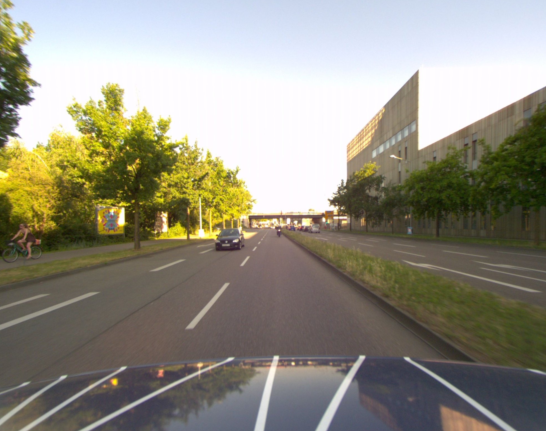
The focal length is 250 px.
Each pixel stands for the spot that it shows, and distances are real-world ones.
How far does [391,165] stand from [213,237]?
3893cm

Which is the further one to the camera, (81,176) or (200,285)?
(81,176)

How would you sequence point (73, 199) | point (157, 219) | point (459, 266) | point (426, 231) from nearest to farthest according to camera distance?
point (459, 266) < point (73, 199) < point (157, 219) < point (426, 231)

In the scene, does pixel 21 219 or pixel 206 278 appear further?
pixel 21 219

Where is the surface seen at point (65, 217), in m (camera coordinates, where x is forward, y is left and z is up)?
(18.67, 15.00, -0.18)

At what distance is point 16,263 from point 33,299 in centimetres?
774

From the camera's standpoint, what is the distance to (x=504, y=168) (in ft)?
53.1

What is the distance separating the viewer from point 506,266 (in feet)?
30.8

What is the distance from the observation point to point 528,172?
16.3 metres

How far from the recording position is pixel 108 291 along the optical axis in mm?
6976

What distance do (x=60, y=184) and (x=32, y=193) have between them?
178 centimetres

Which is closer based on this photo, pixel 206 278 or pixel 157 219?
pixel 206 278

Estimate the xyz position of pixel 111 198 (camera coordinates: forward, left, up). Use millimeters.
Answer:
(14862, 9290, 953)

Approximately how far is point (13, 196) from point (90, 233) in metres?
7.36

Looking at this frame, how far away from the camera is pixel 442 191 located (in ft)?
82.7

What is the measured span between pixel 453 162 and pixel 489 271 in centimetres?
1997

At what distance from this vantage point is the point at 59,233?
19.5 m

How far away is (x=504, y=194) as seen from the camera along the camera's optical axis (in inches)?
700

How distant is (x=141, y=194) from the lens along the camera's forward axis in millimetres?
16466

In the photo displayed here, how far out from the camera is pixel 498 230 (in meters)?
26.7

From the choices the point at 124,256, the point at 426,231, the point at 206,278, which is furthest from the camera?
the point at 426,231

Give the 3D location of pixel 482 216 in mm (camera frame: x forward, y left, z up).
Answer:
(28858, -24149, -221)

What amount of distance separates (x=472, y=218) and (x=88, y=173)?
3820cm
